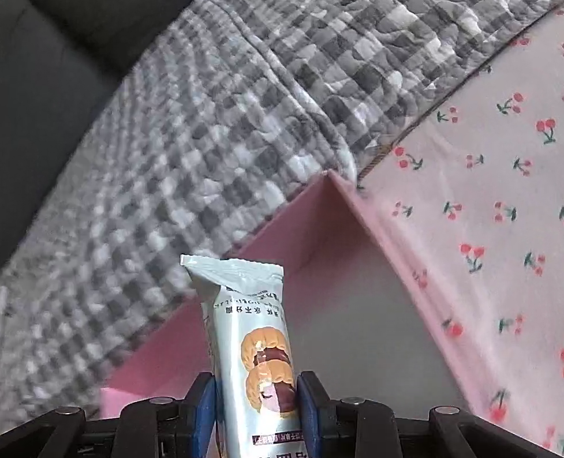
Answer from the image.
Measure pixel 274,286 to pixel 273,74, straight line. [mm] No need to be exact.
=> 198
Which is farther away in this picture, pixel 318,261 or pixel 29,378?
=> pixel 29,378
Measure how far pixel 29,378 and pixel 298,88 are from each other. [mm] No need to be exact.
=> 407
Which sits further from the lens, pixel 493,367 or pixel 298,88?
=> pixel 298,88
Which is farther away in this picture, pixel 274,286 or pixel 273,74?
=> pixel 273,74
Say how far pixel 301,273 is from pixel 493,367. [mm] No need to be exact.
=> 140
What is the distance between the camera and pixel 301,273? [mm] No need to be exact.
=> 280
